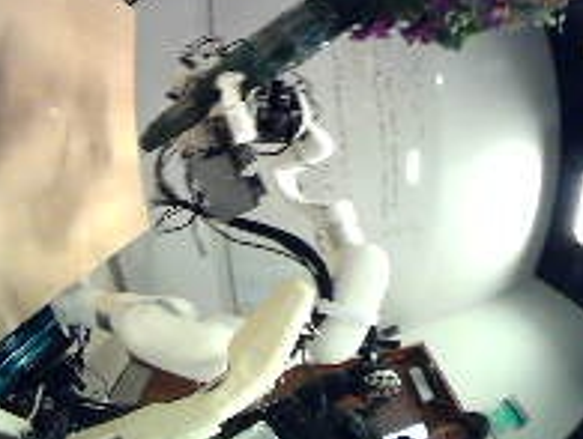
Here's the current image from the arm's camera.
The point at (121, 315) is at a depth of 316 mm.
The camera is separated from the point at (240, 67) by 158 mm.
The direct distance between the point at (186, 1) and the point at (324, 279) works out to 1379 mm.
The distance from the camera to the point at (186, 1) comes out to 726 mm.
The point at (249, 88) is at a depth of 178 mm.
The range from the camera to the point at (133, 165) is 604 mm.
Seen from the camera, the point at (336, 347) lies at a depth of 295 mm.
